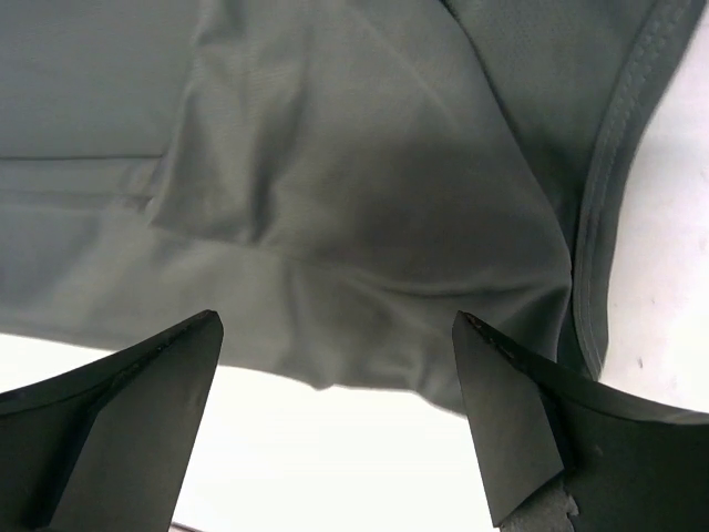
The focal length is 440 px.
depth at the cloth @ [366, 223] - 18.4 cm
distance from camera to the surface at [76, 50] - 18.1 cm
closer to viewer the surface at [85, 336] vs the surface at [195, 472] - The surface at [85, 336]
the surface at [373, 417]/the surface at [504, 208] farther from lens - The surface at [373, 417]
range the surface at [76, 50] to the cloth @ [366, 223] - 14.2 cm
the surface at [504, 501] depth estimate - 10.1 cm
